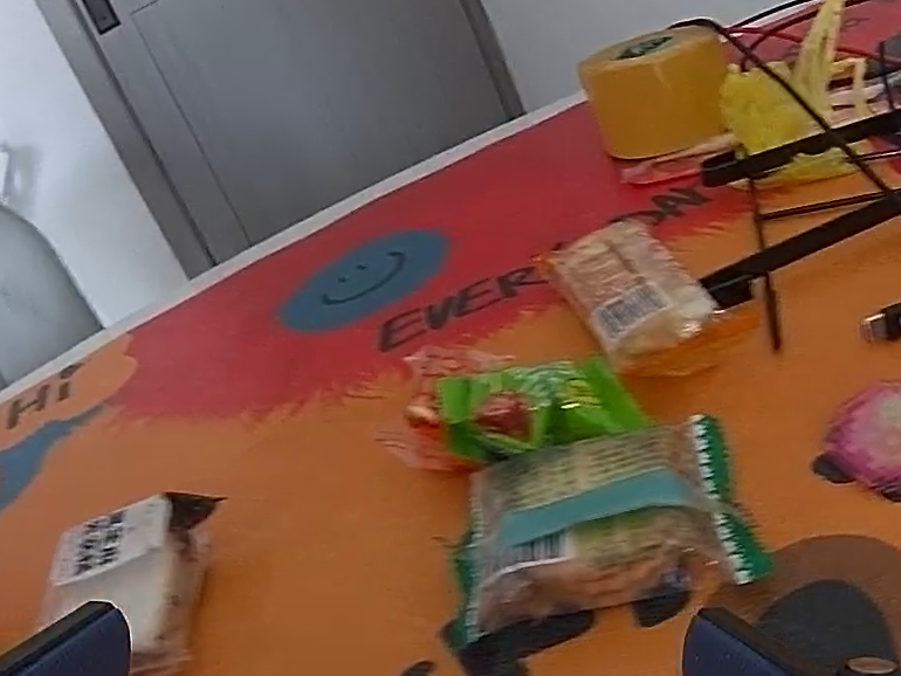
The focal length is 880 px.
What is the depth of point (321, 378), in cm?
38.4
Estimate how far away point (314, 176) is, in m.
1.968
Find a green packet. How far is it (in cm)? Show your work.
Pixel: (495, 414)
Edge pixels: (443, 423), (629, 393)
Apparent span = sqrt((629 - 443)^2 + (423 - 393)^2) = 188 px
Physical span ≈ 5.8 cm
Distance from the camera = focal length * physical span / apparent span = 880 * 5.8 / 188 = 27.1 cm
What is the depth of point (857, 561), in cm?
19.6
